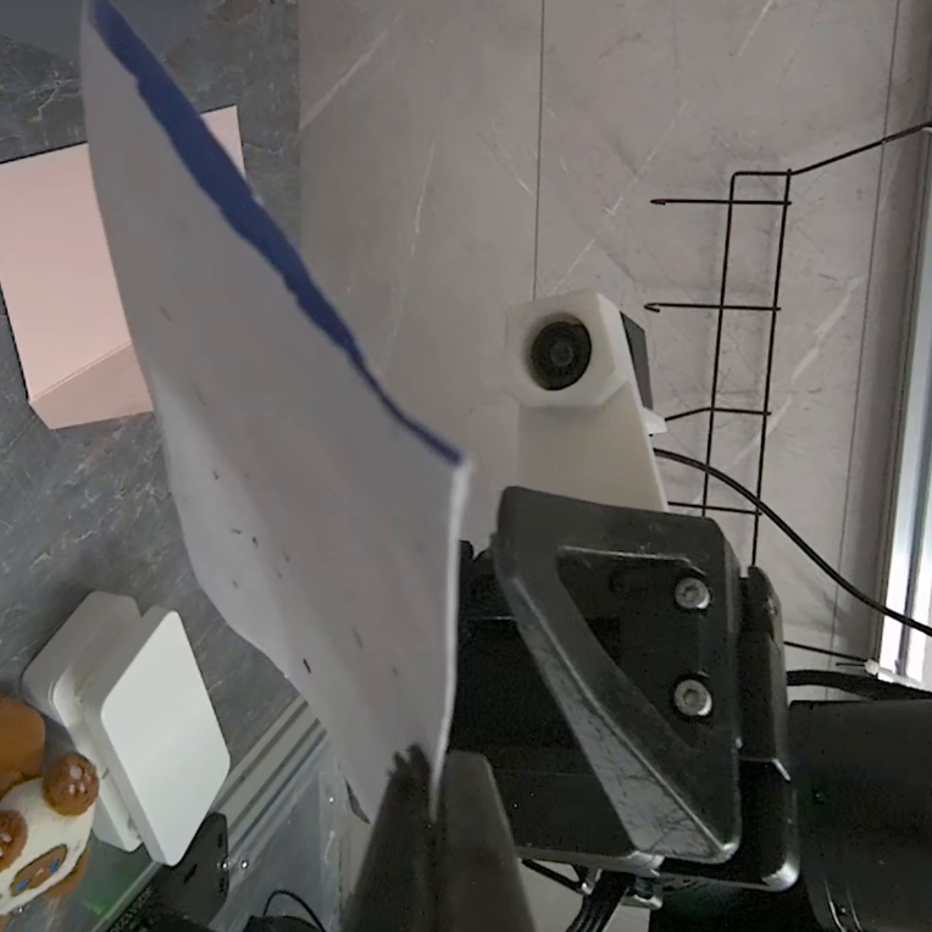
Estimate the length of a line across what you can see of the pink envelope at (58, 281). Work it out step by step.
Real span ≈ 13.6 cm
Opposite edges: (28, 158), (94, 421)
Apparent span = √((94 - 28)² + (421 - 158)²) = 271 px
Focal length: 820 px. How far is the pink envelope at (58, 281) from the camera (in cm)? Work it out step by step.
Distance = focal length × real span / apparent span = 820 × 13.6 / 271 = 41.2 cm
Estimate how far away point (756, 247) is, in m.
0.627
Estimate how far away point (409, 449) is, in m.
0.080
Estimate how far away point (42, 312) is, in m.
0.422
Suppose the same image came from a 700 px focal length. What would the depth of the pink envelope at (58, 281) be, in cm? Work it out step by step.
Distance = focal length × real span / apparent span = 700 × 13.6 / 271 = 35.1 cm
